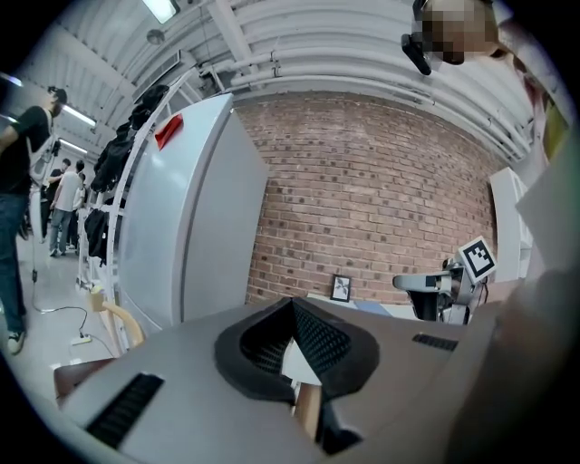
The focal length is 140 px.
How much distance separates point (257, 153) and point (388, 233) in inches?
35.64

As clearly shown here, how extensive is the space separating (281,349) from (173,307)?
0.421m

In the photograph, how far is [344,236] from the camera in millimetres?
802

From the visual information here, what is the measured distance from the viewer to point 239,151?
0.527 m

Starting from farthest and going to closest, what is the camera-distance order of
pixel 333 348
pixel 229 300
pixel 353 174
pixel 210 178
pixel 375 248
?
pixel 353 174 → pixel 375 248 → pixel 229 300 → pixel 210 178 → pixel 333 348

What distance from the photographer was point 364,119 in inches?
33.76

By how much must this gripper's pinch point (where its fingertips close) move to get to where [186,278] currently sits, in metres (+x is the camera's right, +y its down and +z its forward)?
(-0.330, 0.093, 0.249)

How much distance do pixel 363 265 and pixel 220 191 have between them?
844 millimetres

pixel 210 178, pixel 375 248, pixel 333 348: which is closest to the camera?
pixel 333 348

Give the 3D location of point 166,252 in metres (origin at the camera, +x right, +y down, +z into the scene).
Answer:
(-0.349, 0.057, 0.311)

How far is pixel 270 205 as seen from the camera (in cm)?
91.8

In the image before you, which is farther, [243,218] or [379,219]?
[379,219]

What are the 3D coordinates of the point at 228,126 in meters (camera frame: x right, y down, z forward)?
(-0.228, -0.400, 0.417)

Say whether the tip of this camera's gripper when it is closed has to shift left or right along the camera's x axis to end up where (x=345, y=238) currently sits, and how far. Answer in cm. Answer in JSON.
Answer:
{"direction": "right", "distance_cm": 33.6}

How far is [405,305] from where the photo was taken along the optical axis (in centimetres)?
66.0

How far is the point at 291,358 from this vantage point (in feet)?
0.896

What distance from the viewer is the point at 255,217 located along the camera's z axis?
79.3cm

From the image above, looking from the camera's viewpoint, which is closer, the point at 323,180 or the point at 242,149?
the point at 242,149

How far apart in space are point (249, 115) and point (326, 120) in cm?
75.1

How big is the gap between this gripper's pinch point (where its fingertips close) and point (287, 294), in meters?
0.796

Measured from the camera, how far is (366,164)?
821 mm

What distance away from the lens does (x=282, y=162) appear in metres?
0.941

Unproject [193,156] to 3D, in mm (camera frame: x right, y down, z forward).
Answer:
(-289, -230, 334)

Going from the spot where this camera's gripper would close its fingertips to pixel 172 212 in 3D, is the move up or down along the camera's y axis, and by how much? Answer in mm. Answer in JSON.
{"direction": "up", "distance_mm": 110}

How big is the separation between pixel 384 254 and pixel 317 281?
450 millimetres

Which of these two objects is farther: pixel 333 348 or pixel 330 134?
pixel 330 134

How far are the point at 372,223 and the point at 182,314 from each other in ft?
3.359
